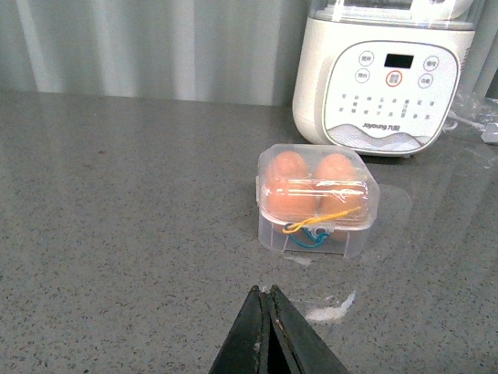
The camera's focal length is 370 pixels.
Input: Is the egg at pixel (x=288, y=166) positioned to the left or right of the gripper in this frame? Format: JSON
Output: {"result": "right"}
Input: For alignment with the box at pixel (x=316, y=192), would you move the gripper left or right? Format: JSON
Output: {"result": "right"}
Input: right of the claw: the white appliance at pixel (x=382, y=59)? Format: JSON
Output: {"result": true}
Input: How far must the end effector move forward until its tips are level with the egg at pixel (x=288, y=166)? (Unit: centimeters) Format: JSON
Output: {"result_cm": 23.1}
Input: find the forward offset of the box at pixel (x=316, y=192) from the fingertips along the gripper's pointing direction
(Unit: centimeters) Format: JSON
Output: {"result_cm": 19.1}
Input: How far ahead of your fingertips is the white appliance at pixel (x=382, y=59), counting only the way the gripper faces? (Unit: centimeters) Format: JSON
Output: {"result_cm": 37.6}
